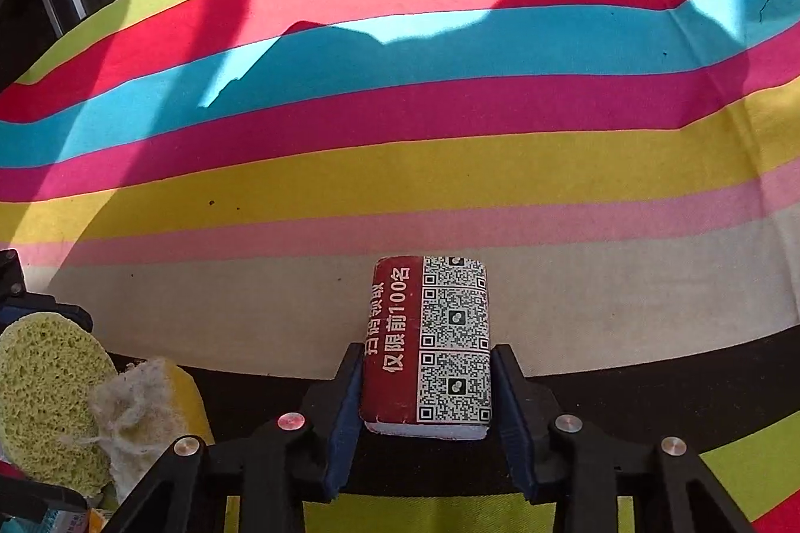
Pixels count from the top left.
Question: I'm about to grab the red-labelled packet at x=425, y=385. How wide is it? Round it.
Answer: 4 cm

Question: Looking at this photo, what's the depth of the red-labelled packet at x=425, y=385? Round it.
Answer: 10 cm

